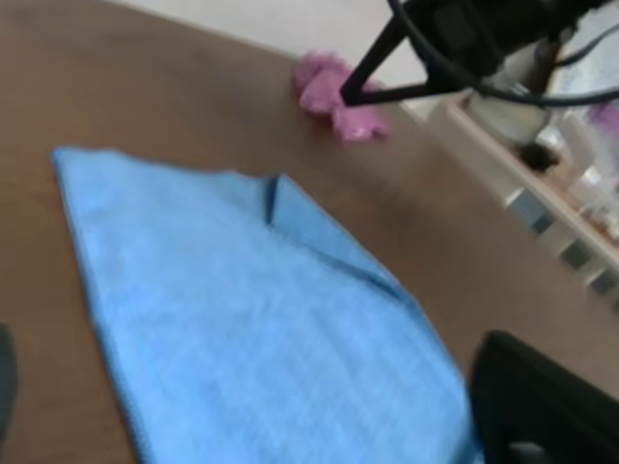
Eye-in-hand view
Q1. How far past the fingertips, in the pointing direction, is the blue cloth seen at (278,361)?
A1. 194 mm

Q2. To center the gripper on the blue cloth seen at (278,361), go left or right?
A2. right

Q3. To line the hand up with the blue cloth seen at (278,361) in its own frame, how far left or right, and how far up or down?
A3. 26 mm to the right, then 205 mm down

